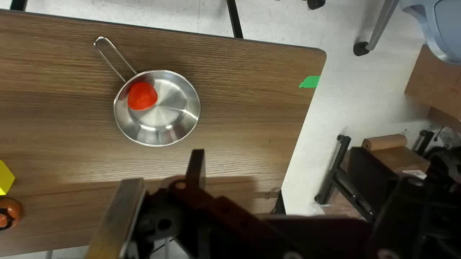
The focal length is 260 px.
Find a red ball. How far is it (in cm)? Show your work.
Location: (143, 96)
Edge pixels: (128, 96), (157, 96)
Span in the image = 157 - 128 = 29 px
Physical span ≈ 4.3 cm
Depth = focal length * physical span / span in the image = 260 * 4.3 / 29 = 38.6 cm
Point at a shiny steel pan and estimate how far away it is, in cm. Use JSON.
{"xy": [162, 122], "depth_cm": 45.2}
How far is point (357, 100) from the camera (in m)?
1.523
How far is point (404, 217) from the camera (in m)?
0.087
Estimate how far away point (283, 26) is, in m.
1.168
